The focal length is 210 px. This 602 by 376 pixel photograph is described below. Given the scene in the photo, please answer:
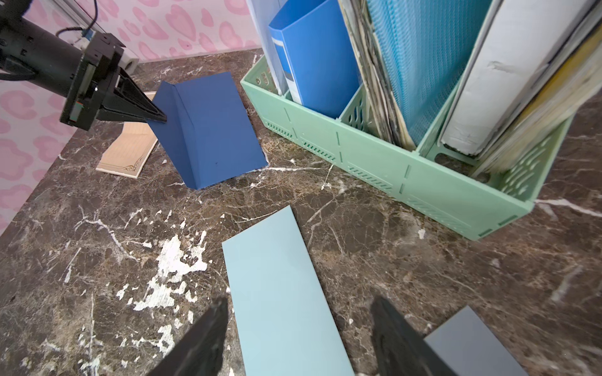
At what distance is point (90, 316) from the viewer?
31.7 centimetres

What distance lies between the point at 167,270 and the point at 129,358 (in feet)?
0.34

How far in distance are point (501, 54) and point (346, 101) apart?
0.15 meters

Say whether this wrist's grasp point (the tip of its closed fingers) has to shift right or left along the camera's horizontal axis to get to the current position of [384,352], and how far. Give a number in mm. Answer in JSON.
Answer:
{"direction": "right", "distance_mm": 33}

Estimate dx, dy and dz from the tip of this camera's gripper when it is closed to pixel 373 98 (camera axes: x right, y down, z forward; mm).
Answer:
(67, -126, 93)

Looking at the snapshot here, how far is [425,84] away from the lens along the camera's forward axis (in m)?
0.19

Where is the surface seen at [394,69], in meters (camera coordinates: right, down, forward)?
(0.070, -0.081, 0.154)

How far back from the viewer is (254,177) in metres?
0.34

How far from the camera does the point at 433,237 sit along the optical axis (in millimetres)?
235

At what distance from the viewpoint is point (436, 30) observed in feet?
0.53

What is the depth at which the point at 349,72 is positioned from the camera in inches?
9.97

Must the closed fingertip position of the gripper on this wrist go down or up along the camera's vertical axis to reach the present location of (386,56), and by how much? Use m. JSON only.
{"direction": "up", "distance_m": 0.136}

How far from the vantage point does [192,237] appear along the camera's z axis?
323 millimetres

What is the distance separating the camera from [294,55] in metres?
0.20

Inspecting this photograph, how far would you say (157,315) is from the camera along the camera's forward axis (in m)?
0.29

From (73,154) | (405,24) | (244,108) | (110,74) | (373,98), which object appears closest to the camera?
(405,24)

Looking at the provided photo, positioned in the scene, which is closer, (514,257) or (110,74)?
(514,257)

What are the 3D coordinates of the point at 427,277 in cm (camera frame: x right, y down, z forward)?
(13.6, 8.7, 22.2)

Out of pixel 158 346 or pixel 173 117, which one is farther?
pixel 173 117

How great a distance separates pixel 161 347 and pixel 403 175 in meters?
0.35

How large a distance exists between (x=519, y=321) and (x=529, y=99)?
18.1cm

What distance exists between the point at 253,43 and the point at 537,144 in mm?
522

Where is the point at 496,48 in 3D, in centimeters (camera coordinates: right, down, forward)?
(15.1, -10.0, 16.1)

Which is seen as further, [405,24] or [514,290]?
[514,290]

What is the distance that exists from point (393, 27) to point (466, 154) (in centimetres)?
19.3

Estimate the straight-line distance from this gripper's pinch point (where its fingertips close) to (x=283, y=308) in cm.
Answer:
17.0

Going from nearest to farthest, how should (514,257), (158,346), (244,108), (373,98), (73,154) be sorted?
(373,98), (514,257), (158,346), (244,108), (73,154)
